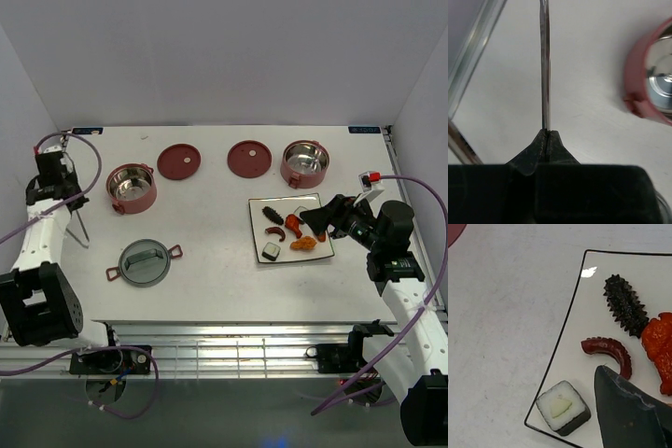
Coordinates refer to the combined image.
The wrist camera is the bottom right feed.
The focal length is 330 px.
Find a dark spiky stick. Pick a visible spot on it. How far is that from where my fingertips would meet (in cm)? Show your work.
Where the fingertips would meet: pixel (519, 373), depth ~ 14.9 cm
Dark spiky stick: pixel (623, 304), depth ~ 33.7 cm
Ahead = object depth - fingertip depth = 33.7 - 14.9 = 18.8 cm
Right of the fingertips ~ 9.9 cm
Down from the fingertips ~ -5.0 cm
Total distance = sqrt(ahead**2 + right**2 + down**2) = sqrt(18.8**2 + 9.9**2 + (-5.0)**2) = 21.8 cm
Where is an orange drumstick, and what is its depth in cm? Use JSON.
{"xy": [663, 348], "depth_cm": 29.1}
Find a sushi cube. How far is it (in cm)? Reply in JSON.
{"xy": [563, 406], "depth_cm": 31.9}
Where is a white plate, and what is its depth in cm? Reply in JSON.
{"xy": [601, 264], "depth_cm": 39.8}
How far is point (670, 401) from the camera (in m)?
0.297
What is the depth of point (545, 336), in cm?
40.7
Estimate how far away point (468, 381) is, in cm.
45.1
